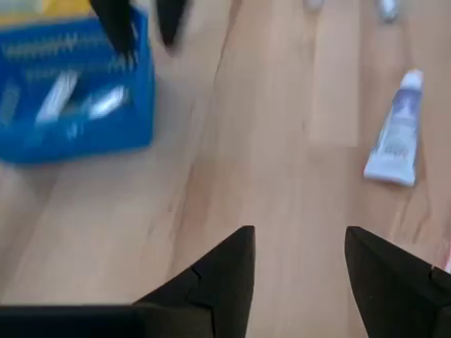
the blue tray near (x=47, y=97) lateral side vs the fingertips: Left
forward reach from the jaw tips to the blue tray near (x=47, y=97): 8.8 inches
Camera frame vertical offset sign from the tool axis for the blue tray near (x=47, y=97): Up
